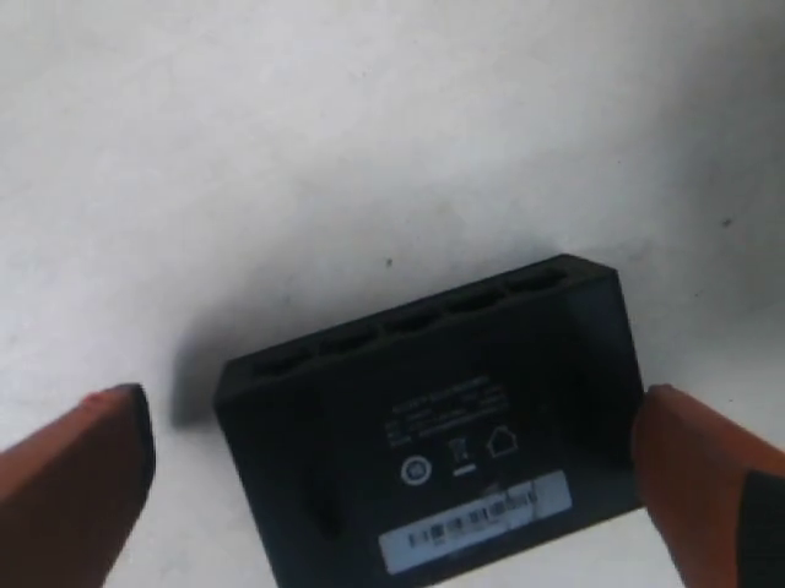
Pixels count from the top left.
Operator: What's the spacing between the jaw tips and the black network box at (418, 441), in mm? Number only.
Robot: 5
